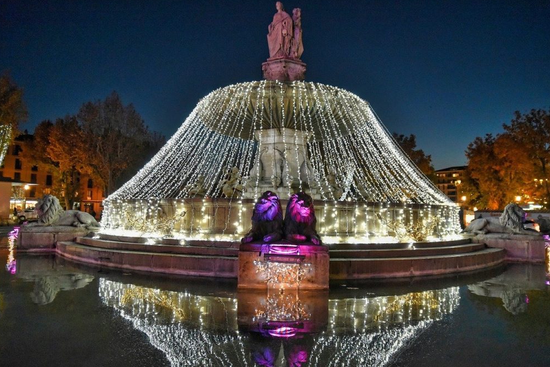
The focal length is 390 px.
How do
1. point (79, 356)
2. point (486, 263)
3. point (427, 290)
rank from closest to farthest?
point (79, 356)
point (427, 290)
point (486, 263)

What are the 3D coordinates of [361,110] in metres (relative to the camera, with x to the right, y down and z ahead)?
(3.32, -2.79, 15.12)

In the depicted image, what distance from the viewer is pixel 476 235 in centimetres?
1312

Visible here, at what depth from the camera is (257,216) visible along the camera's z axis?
7.84 m

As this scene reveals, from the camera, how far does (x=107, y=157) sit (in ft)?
107

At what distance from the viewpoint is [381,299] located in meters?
6.94

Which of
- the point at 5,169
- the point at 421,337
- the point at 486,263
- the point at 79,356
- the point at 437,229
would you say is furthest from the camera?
the point at 5,169

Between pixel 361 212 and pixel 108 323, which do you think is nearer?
pixel 108 323

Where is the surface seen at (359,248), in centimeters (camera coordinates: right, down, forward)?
(208, 160, 962)

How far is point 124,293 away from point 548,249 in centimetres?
1588

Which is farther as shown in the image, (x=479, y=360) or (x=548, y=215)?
(x=548, y=215)

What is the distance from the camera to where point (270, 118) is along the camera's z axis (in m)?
14.7

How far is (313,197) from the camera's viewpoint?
46.4 ft

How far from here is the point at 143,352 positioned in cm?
431

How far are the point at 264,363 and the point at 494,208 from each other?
4269 cm

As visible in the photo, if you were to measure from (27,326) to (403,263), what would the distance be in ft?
24.0

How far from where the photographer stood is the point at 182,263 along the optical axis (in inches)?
350

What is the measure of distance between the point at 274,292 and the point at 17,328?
12.7 ft

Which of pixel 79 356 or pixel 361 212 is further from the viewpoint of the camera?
pixel 361 212

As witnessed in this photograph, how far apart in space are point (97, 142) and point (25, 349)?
3105cm

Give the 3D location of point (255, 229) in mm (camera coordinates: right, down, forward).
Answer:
(-385, 907, 7746)

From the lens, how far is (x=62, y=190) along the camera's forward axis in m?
40.8

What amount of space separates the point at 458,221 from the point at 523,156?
24.1m
